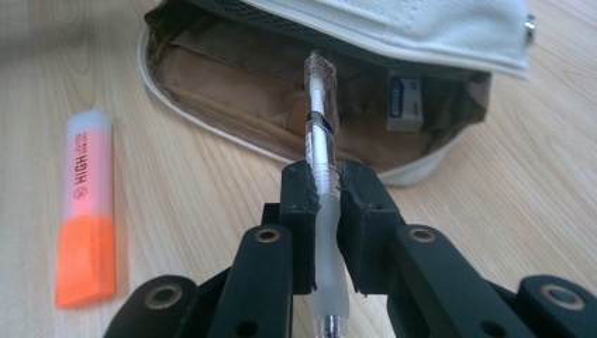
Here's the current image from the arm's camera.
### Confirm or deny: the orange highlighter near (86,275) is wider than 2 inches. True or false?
False.

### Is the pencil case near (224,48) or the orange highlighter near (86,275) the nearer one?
The orange highlighter.

